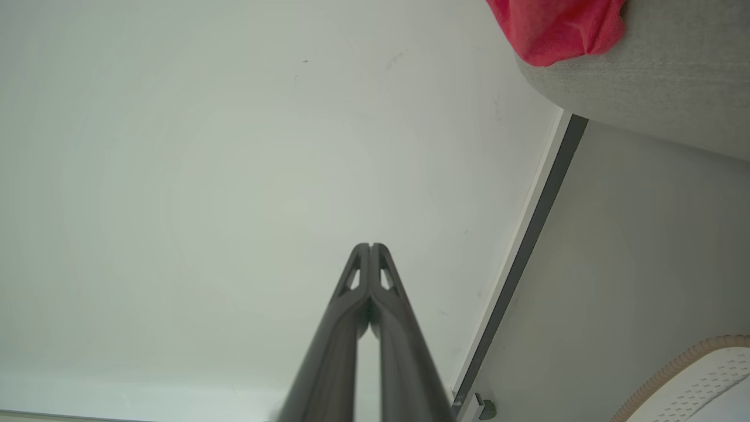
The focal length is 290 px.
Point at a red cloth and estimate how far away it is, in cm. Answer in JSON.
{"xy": [558, 30], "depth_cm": 19.3}
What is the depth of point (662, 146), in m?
0.450
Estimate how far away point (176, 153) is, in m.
0.583
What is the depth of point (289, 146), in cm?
59.2
